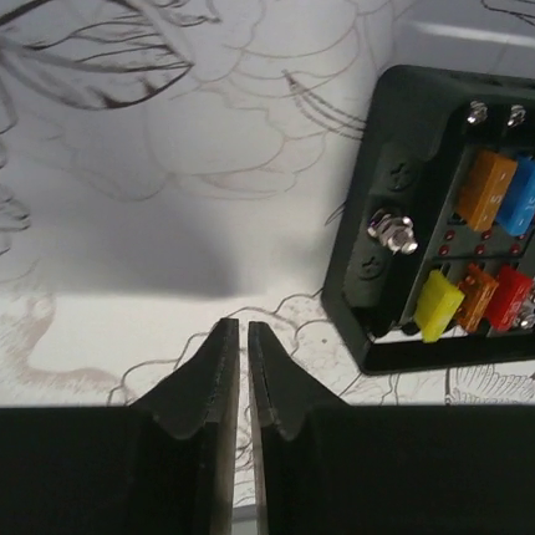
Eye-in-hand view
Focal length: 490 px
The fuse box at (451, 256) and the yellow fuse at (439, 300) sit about 1.3 cm from each other.
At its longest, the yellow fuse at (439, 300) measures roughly 1.7 cm.
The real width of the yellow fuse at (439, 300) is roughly 1.0 cm.
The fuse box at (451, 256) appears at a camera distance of 14.1 cm.
